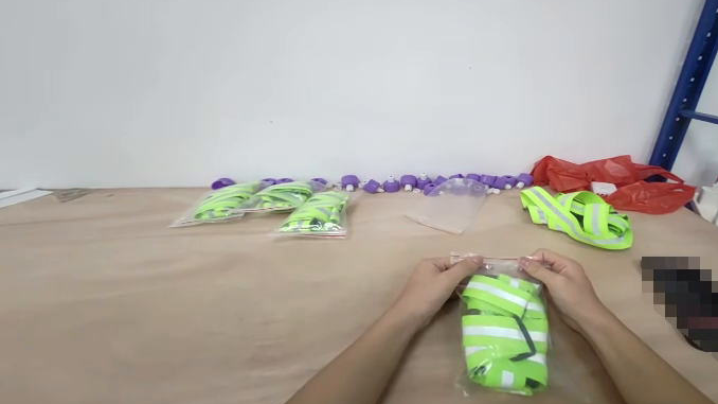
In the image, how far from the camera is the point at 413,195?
0.74 metres

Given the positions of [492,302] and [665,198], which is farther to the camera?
[665,198]

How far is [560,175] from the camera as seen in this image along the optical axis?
667 millimetres

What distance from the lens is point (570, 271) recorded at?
392mm

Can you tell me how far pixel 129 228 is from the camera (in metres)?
0.75

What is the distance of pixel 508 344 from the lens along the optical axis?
1.180 feet

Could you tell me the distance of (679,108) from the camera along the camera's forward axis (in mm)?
560

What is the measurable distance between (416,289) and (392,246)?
184 mm

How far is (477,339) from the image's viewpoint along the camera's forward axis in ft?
1.24

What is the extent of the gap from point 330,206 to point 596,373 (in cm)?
48.9

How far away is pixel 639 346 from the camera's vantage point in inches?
12.59

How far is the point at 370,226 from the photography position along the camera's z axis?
0.66m

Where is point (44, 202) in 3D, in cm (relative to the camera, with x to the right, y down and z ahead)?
(-66.2, -2.3, 91.8)

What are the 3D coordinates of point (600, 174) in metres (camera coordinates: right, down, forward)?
(0.578, -0.076, 0.685)

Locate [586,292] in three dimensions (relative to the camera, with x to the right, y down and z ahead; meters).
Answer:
(0.265, 0.141, 0.373)

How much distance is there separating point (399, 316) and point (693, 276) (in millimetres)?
490

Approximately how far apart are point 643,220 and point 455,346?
493 mm

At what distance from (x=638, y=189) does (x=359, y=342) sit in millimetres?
669

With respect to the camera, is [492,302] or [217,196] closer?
[492,302]

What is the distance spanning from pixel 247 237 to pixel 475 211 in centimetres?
42.4
